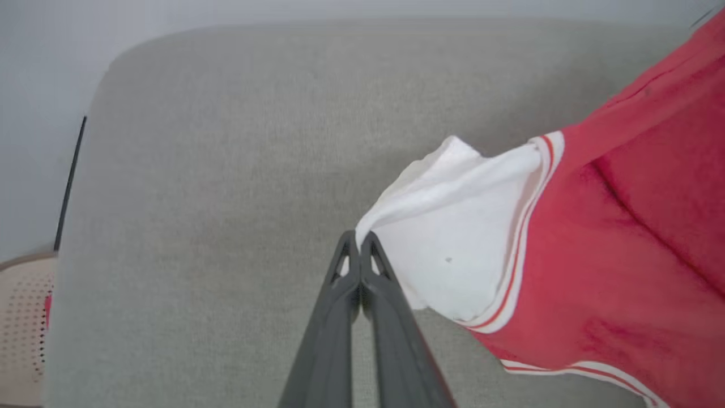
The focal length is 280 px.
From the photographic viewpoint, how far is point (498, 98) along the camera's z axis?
0.947 feet

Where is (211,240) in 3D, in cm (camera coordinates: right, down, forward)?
(-13.4, 4.2, 24.8)

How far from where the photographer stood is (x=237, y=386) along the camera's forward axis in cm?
21.6

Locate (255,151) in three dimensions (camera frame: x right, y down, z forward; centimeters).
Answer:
(-10.3, -4.2, 27.3)

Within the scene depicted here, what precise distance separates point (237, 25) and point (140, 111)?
5.97 inches

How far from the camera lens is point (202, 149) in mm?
278

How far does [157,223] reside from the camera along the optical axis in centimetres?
25.7

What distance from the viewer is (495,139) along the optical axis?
0.272 m

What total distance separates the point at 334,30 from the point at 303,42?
4.0cm

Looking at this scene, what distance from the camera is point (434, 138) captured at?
272 millimetres

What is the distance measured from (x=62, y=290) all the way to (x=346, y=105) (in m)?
0.323

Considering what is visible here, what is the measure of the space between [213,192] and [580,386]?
363 mm

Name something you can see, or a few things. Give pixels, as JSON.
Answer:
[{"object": "white sleeve", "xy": [453, 238]}]

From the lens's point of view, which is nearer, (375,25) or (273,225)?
(273,225)

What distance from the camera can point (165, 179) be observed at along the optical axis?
27.0cm

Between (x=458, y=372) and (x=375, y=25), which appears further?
(x=375, y=25)

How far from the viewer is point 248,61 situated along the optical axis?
0.312m
